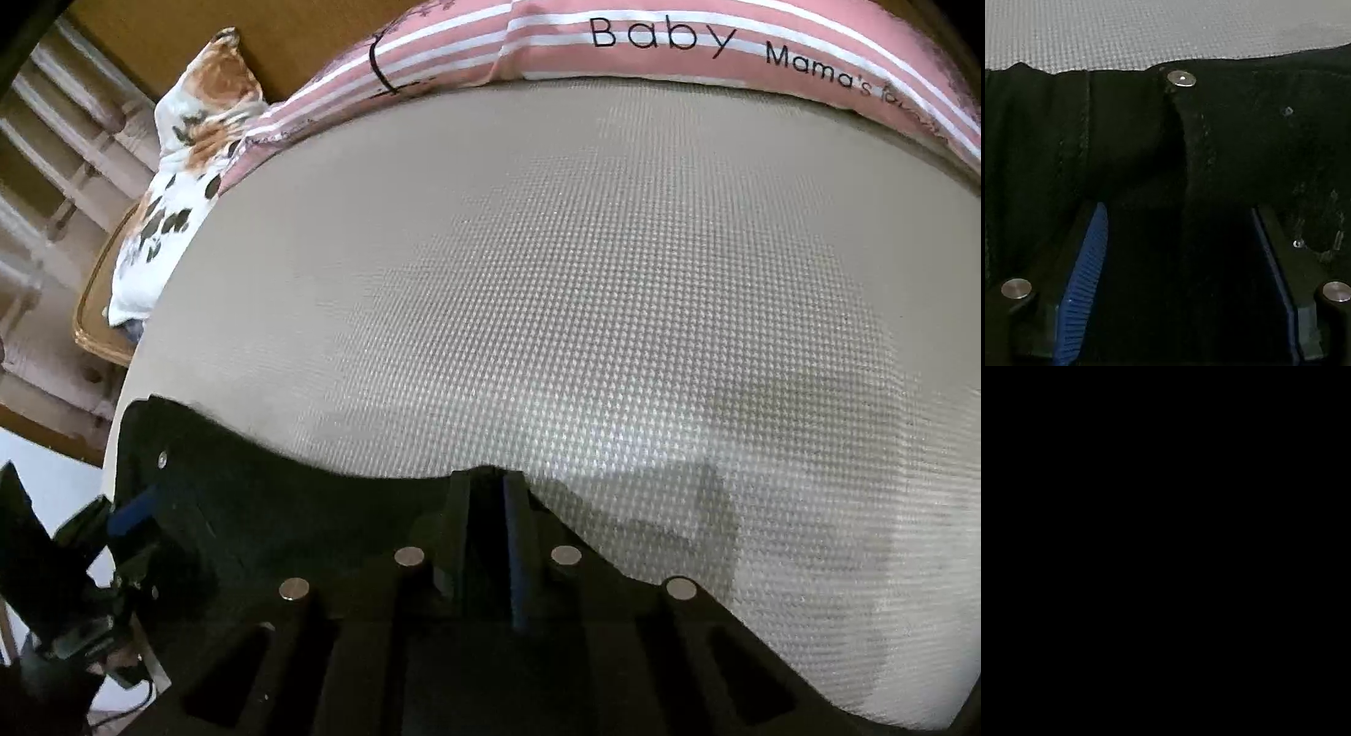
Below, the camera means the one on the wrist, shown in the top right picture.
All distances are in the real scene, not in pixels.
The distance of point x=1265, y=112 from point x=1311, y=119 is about 20 mm.
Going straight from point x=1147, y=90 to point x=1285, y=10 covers 142 mm.
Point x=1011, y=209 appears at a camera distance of 128 mm.
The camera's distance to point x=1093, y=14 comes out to 214 mm.
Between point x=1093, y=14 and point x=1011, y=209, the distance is 135 mm.
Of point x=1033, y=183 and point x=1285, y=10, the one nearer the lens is point x=1033, y=183.
